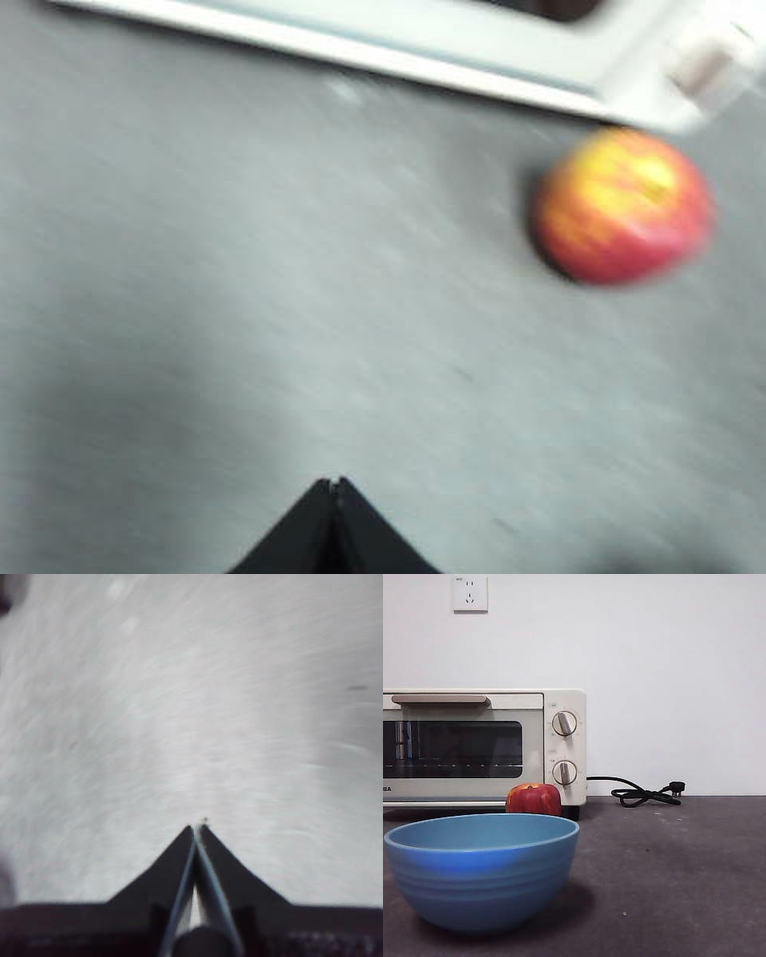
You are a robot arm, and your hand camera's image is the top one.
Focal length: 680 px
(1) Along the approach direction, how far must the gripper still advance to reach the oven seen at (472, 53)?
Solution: 10.5 inches.
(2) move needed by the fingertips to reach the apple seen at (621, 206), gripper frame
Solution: Right by 5.4 inches / up by 1.1 inches / forward by 8.4 inches.
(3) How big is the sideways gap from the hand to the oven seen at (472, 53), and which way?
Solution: Right by 2.8 inches.
